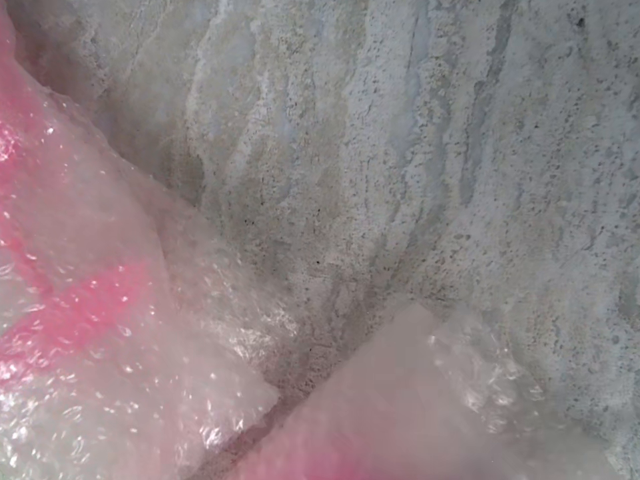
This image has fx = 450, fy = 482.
**Question:** Estimate how far from the lens point (591,261) is. Give it in cm. Leave out the unit.
**Answer:** 18.8

**Question:** Could you work out the distance between point (377,293) and point (359,271) in cm? Leave out the unit.
**Answer:** 1.1

**Question:** Say the depth of point (296,224). Give it in cm. Leave out the unit.
**Answer:** 19.5

**Question:** From where this photo was taken, how far away is point (377,293) in cm? Leave out the unit.
**Answer:** 19.1

**Question:** What's the distance from my viewpoint to point (606,159) in cm? Leave out the unit.
**Answer:** 19.0

**Question:** Measure how far point (591,261) and point (567,365) are from each other. Give it in cm. Leave out the unit.
**Answer:** 3.7

